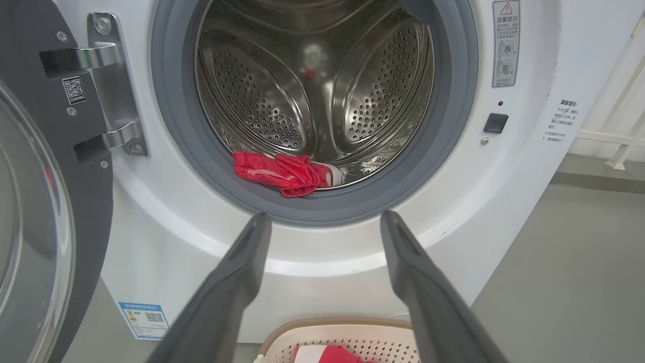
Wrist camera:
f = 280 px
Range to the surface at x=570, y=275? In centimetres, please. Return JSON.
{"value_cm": 75.7}
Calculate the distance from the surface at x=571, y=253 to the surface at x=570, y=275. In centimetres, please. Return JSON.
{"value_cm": 10.9}
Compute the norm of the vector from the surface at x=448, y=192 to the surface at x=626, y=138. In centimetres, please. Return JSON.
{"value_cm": 149.1}
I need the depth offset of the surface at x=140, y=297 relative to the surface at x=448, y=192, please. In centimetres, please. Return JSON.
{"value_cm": 6.6}
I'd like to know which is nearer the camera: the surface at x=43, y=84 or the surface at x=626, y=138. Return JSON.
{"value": "surface at x=43, y=84"}
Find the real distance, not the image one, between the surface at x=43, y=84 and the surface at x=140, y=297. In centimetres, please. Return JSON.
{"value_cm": 35.7}
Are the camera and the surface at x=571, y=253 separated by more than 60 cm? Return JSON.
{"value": true}
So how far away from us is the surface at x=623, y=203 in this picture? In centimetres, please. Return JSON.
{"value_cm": 109.4}
